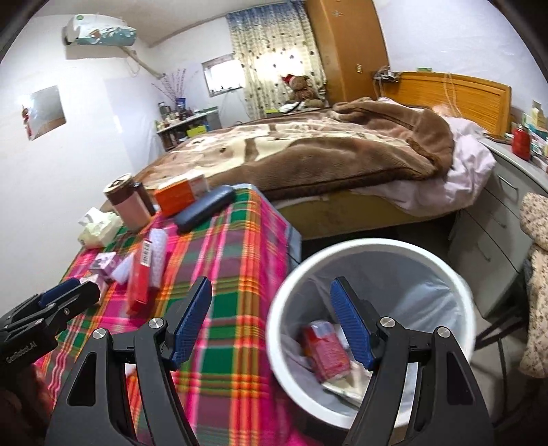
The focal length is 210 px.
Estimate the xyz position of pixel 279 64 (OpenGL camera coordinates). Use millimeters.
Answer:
(137, 1995, -2028)

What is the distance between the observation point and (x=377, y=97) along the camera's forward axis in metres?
1.481

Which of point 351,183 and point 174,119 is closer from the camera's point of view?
point 351,183

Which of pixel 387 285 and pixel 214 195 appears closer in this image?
pixel 387 285

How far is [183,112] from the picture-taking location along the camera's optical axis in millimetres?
2309

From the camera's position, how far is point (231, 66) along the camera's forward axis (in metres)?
2.091

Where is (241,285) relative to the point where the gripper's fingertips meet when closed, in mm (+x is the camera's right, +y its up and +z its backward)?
(-36, -38, -134)

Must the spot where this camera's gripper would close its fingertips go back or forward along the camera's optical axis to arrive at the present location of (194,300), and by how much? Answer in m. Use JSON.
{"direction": "back", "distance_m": 0.036}

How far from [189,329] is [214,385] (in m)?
0.138

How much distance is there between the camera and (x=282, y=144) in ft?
2.769

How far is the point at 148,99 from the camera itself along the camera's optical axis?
1.954 meters

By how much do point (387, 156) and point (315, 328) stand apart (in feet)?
1.754

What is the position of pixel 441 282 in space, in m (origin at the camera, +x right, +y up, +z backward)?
(0.221, -0.070, -0.195)

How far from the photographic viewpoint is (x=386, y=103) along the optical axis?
89.5 centimetres

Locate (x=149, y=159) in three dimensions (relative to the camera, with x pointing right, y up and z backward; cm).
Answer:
(-135.3, 77.1, -204.9)

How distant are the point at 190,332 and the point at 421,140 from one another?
3.018 feet

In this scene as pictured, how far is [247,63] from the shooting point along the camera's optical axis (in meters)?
2.016

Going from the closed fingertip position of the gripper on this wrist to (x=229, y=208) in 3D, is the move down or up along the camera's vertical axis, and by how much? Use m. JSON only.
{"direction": "up", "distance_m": 0.076}

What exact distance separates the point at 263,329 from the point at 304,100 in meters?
2.567

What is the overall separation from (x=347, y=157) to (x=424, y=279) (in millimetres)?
481

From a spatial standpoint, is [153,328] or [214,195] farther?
[214,195]

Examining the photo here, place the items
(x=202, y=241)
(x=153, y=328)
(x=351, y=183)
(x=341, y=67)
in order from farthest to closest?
(x=341, y=67) → (x=351, y=183) → (x=202, y=241) → (x=153, y=328)

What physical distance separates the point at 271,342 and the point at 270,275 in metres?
0.152

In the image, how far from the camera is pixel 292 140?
804 millimetres

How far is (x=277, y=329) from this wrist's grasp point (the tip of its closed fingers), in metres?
0.101

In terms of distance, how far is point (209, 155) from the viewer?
1.070 m

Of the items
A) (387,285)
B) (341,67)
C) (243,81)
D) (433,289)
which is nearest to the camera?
(433,289)
